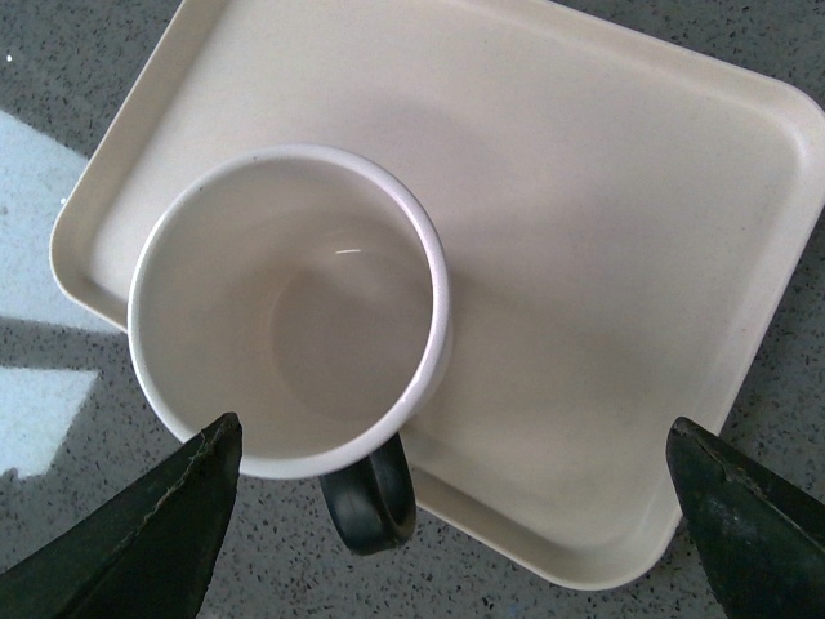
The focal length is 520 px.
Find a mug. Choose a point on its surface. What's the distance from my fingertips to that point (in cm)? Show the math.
Where the fingertips would meet: pixel (453, 431), depth ~ 10.0 cm
Mug: pixel (290, 289), depth ~ 23.2 cm
Ahead = object depth - fingertip depth = 23.2 - 10.0 = 13.2 cm
Right of the fingertips ~ -6.3 cm
Down from the fingertips ~ -3.4 cm
Straight-line distance = sqrt(ahead**2 + right**2 + down**2) = sqrt(13.2**2 + (-6.3)**2 + (-3.4)**2) = 15.0 cm
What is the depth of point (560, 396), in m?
0.210
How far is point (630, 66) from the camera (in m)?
0.229
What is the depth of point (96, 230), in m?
0.254
